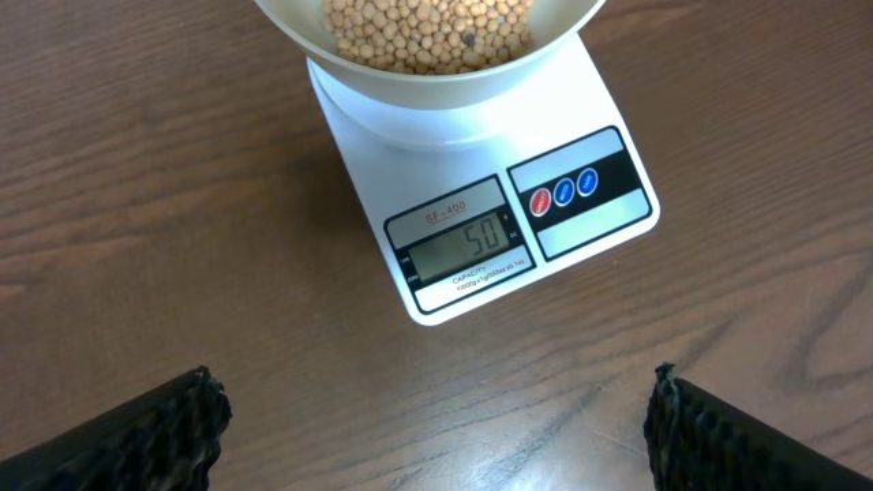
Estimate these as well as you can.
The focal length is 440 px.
- How much does the wrist need to advance for the fingertips to be even with the white scale near (505, 190)? Reply in plain English.
- 0.161 meters from the fingertips.
- How much reach is still needed along the approach axis to get level with the bowl near (444, 87)? Reply in plain English.
- The bowl near (444, 87): 0.108 meters.
- Tell me the horizontal and vertical moves to align the end effector with the bowl near (444, 87). Reply in plain English.
- Roughly 0.002 meters right and 0.052 meters up.
- How far laterally do the gripper fingers have to travel to be aligned with the white scale near (505, 190)? Reply in plain English.
- That's 0.036 meters right.
